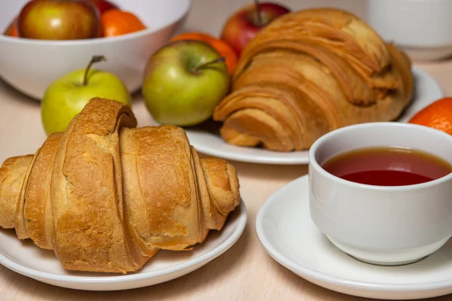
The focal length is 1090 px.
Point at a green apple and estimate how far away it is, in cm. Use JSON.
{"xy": [78, 95], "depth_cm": 74.7}
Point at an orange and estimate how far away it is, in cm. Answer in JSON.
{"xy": [215, 44], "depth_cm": 84.6}
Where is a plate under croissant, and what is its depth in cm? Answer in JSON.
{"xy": [264, 156], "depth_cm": 71.1}
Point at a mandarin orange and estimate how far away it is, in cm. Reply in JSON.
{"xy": [120, 22], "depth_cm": 84.4}
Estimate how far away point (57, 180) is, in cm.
58.5
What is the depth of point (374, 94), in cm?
74.8
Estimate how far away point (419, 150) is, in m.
0.618
